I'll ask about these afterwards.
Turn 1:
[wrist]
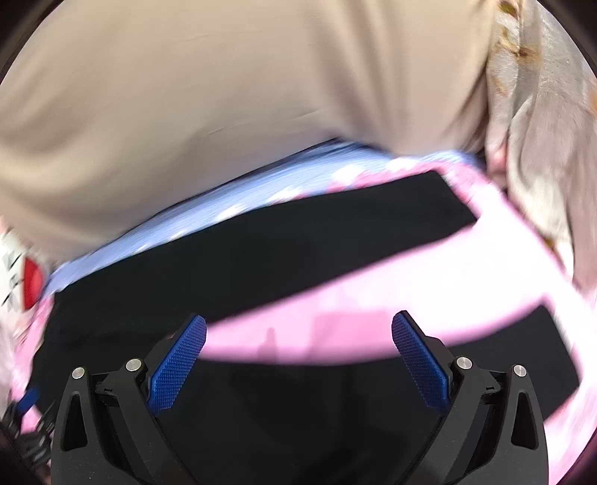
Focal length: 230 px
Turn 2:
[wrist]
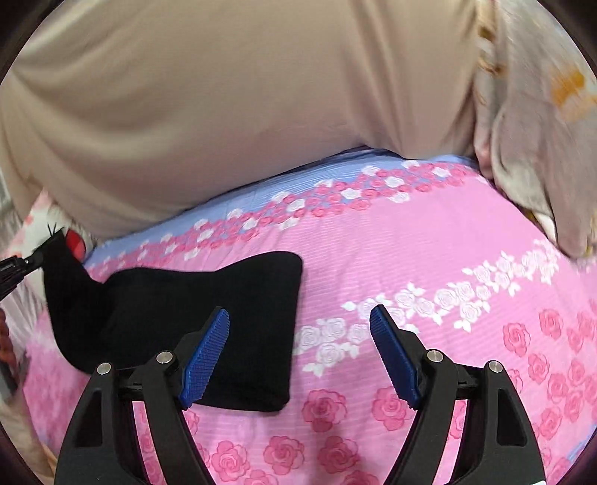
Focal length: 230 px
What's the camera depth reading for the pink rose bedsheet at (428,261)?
234 mm.
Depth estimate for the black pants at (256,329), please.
213 mm.
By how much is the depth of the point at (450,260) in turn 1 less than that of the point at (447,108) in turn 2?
132 mm.
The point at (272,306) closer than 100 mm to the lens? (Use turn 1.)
No.
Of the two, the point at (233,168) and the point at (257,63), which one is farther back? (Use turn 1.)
The point at (233,168).
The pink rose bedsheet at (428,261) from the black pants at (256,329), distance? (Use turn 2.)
201 mm.
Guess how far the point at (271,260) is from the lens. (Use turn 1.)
242 mm.
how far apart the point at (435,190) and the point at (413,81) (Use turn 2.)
217 mm.
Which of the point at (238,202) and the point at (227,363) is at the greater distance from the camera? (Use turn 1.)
The point at (238,202).
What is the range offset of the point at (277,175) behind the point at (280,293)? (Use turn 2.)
270 mm.
